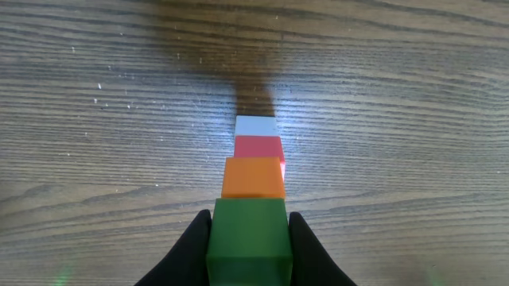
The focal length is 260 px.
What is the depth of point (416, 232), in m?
0.229
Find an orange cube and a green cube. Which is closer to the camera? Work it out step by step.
Orange cube: at (253, 178), depth ≈ 10.5 cm
Green cube: at (250, 249), depth ≈ 7.6 cm
Depths: 7.6 < 10.5
Closer to the camera: green cube
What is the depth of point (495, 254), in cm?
24.7
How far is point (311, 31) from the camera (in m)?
0.144
